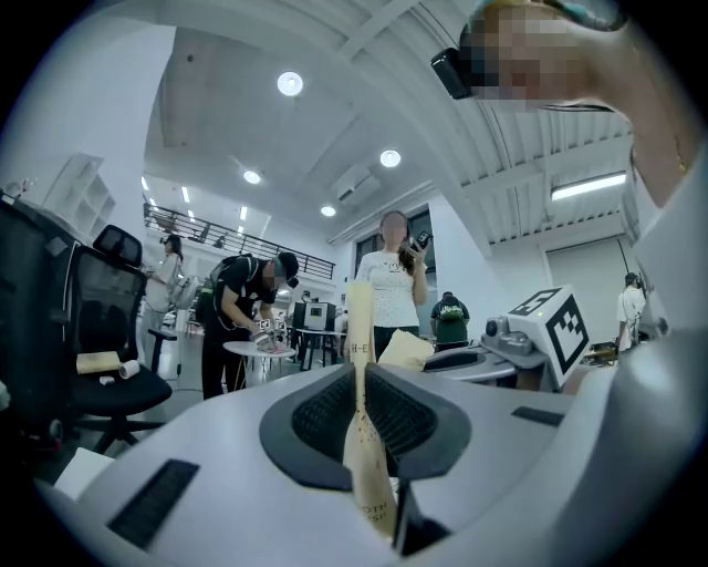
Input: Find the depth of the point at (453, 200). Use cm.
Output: About 174.3 centimetres
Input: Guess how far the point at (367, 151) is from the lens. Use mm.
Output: About 3973 millimetres
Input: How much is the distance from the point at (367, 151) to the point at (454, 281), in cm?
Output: About 416.4 centimetres
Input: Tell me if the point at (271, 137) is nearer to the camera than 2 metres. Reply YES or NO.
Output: NO
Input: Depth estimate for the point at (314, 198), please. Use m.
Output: About 5.795 metres
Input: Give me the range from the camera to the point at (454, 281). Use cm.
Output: About 344.9 centimetres
